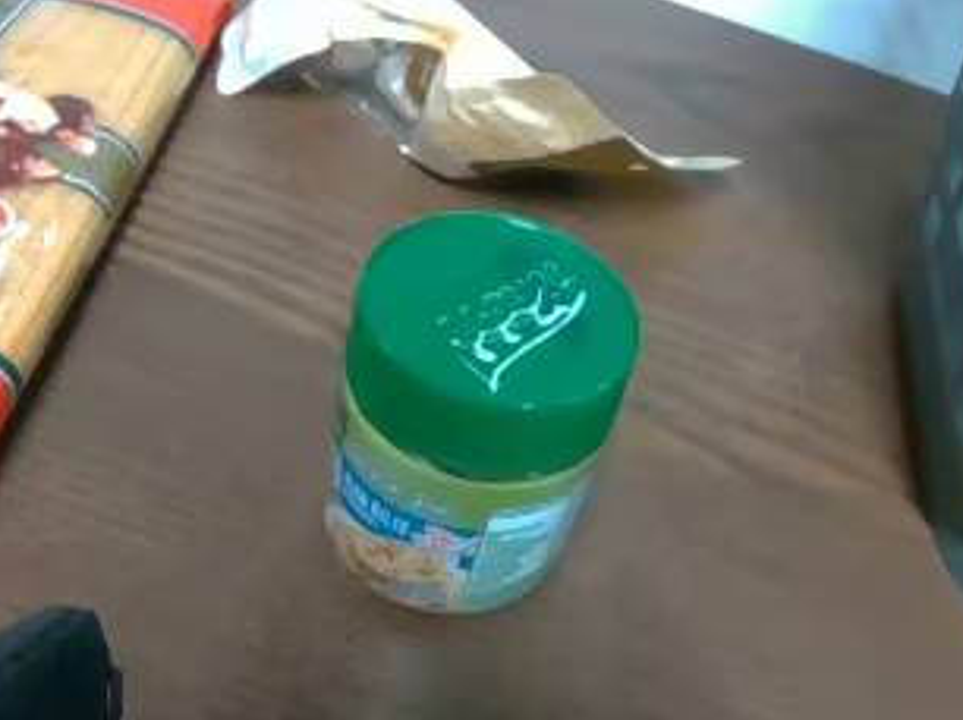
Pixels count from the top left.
<question>Relative to the green-lidded jar near (495, 319), does the pale wrapper near (350, 20) belong to the background or the foreground of the shot?</question>
<answer>the background</answer>
<question>Moving rightward in the image from the green-lidded jar near (495, 319), is the gripper heading away from or toward the pale wrapper near (350, 20)?</question>
<answer>away from</answer>
<question>If the pale wrapper near (350, 20) is towed to the right on screen, is it being pulled toward the green-lidded jar near (495, 319)?</question>
<answer>yes</answer>
